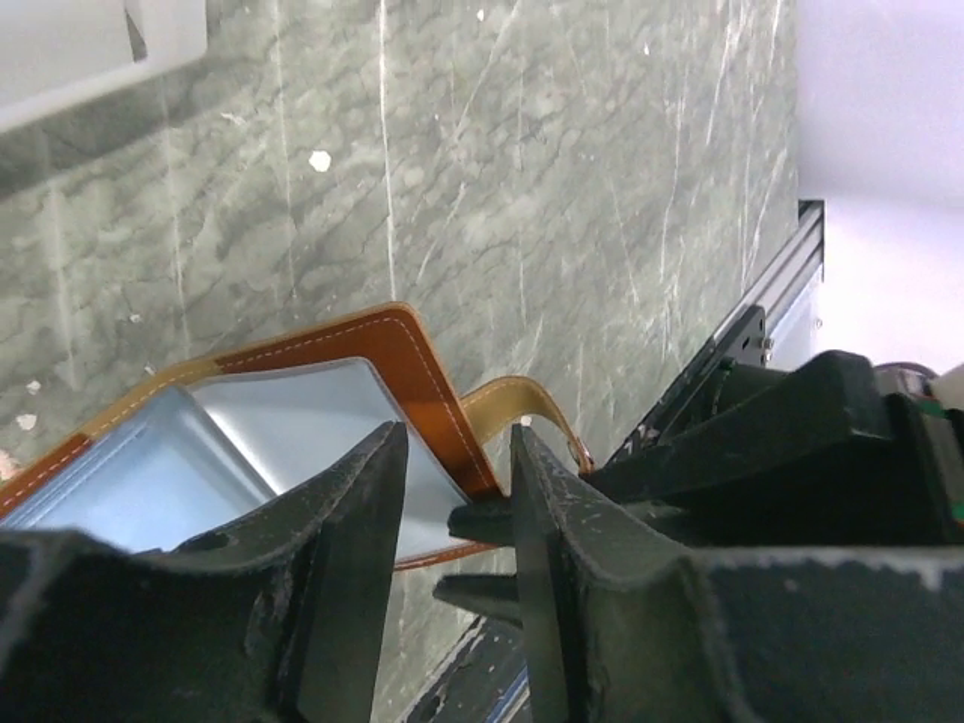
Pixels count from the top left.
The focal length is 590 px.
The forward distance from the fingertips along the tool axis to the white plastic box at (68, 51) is 34 mm.
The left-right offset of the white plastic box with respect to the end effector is 80 mm left.
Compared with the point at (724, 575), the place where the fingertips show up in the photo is higher.
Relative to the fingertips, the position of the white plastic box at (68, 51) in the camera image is higher.
